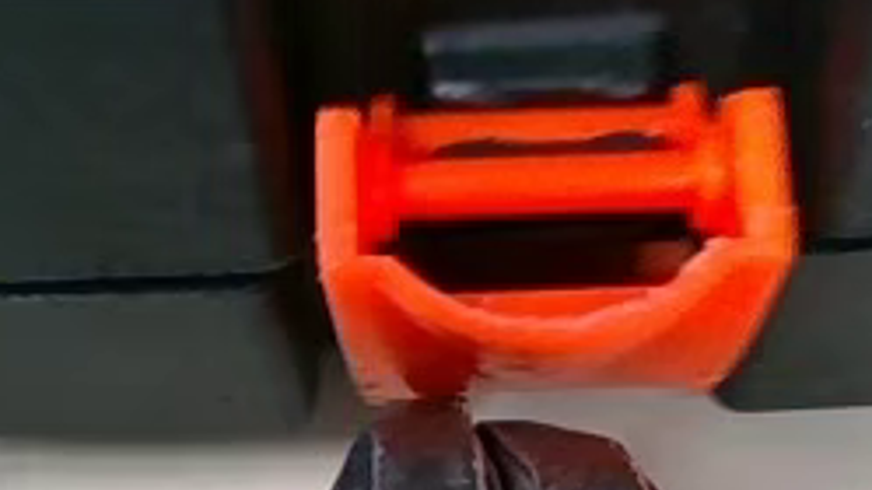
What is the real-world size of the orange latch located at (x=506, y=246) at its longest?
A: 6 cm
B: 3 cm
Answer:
B
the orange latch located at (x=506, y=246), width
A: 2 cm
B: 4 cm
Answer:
A
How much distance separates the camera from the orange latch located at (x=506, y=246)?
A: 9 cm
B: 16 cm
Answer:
A
